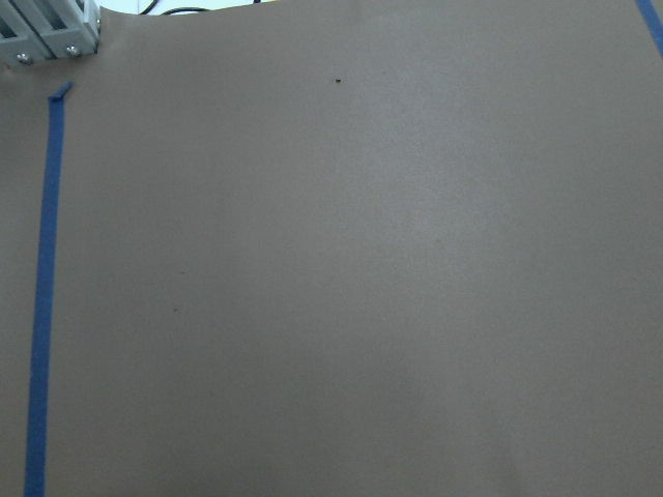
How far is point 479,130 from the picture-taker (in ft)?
0.988

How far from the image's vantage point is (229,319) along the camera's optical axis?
266 millimetres

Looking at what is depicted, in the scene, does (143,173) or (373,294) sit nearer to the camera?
(373,294)

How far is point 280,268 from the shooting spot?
0.275 metres

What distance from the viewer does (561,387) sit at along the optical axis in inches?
9.66

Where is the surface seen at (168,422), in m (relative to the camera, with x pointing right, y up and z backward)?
(-0.085, -0.092, -0.249)

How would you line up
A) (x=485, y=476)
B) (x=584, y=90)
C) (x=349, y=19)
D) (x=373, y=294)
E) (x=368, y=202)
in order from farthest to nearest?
(x=349, y=19) > (x=584, y=90) > (x=368, y=202) > (x=373, y=294) > (x=485, y=476)

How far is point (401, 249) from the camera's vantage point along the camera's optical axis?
0.276 metres

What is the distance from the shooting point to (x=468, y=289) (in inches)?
10.47

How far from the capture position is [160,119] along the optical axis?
31.5cm

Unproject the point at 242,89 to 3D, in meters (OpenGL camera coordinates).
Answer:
(-0.060, 0.106, -0.321)

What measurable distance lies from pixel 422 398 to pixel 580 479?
0.272 feet

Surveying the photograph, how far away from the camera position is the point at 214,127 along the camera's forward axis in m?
0.311

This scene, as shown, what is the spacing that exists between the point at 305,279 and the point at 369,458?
0.100 metres

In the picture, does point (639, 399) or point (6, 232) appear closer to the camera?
point (639, 399)

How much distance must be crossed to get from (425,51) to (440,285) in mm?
165

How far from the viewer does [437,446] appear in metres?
0.239

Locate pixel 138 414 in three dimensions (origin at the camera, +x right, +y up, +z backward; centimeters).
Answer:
(-10.2, -8.8, -25.1)

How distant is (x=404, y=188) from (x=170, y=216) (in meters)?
0.143

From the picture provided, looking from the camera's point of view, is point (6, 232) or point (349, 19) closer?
point (6, 232)

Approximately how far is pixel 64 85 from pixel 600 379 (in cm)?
37.7

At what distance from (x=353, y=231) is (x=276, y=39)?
15.5cm

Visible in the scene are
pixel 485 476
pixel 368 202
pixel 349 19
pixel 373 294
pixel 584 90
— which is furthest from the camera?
pixel 349 19
